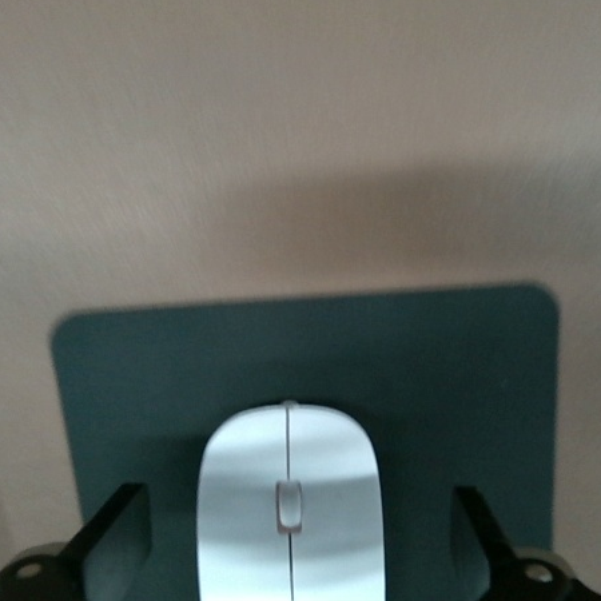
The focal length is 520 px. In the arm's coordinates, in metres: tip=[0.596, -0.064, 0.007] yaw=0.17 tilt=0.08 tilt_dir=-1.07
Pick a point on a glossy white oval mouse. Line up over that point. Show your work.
Glossy white oval mouse: at (289, 521)
Spot straight below the gripper: (300, 515)
Offset right in the picture ≈ -0.002 m
Offset up in the picture ≈ 0.004 m
Picture right, in the arm's axes = (cos(yaw), sin(yaw)) = (cos(0.17), sin(0.17)) = (0.986, 0.169)
Picture up, in the arm's axes = (-sin(yaw), cos(yaw)) = (-0.169, 0.986)
Move = offset right × picture right + offset up × picture up = -0.002 × (0.986, 0.169) + 0.004 × (-0.169, 0.986) = (-0.003, 0.004) m
Target = tip + move = (0.596, -0.064) + (-0.003, 0.004) = (0.593, -0.060) m
Length of the move = √((-0.003)² + 0.004²) = 0.005 m
Lined up before moving (within 0.02 m)? 0.005 < 0.02, so yes
